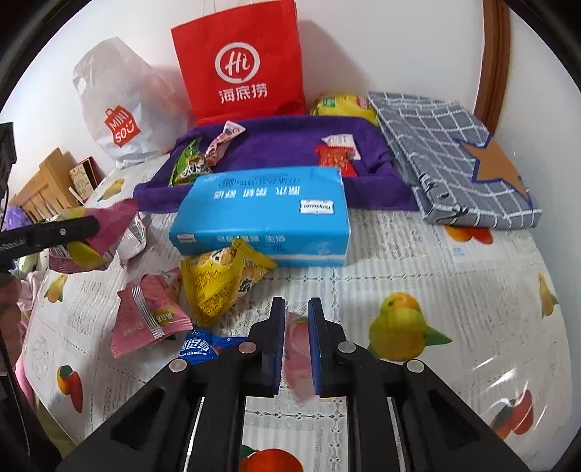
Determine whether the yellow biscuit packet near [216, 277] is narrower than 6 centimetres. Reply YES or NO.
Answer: YES
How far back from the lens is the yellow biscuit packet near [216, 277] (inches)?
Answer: 6.1 inches
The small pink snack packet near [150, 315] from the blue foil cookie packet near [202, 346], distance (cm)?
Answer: 4.9 centimetres
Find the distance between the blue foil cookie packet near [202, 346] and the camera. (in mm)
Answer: 140 millimetres
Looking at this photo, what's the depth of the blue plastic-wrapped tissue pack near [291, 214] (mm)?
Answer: 171 millimetres
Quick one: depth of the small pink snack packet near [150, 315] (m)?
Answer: 0.140 metres
